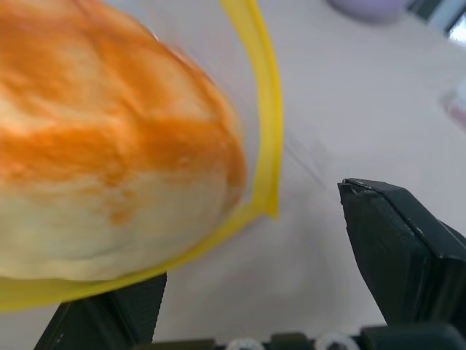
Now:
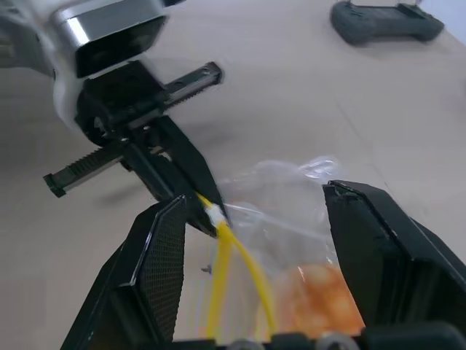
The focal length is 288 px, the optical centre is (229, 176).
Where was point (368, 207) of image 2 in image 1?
on the gripper
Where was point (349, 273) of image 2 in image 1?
on the gripper
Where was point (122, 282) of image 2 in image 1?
on the gripper
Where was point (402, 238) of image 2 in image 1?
on the gripper
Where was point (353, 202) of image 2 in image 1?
on the gripper
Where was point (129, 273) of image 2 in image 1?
on the gripper
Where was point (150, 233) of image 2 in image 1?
on the gripper
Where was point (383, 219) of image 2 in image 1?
on the gripper
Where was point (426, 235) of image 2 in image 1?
on the gripper
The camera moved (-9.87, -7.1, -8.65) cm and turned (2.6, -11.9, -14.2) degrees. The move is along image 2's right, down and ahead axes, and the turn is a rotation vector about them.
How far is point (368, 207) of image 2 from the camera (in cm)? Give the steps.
Same point in image 1: it moves with the camera, so can't triangulate
Estimated depth ≈ 7.4 cm
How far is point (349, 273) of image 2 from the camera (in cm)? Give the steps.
Same point in image 1: it moves with the camera, so can't triangulate
Estimated depth ≈ 8.0 cm
